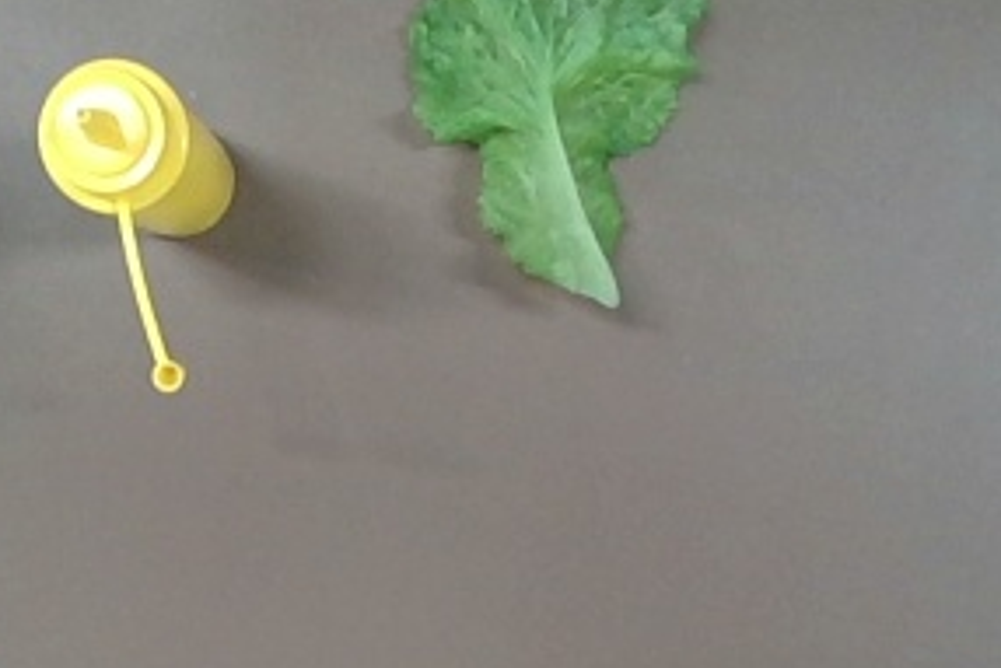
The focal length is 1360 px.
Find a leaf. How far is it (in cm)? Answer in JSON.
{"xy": [551, 54], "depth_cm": 54.1}
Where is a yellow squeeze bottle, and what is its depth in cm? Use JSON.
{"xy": [131, 152], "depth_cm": 41.8}
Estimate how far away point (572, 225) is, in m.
0.54
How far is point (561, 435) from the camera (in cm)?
58.4
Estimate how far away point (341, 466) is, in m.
0.59
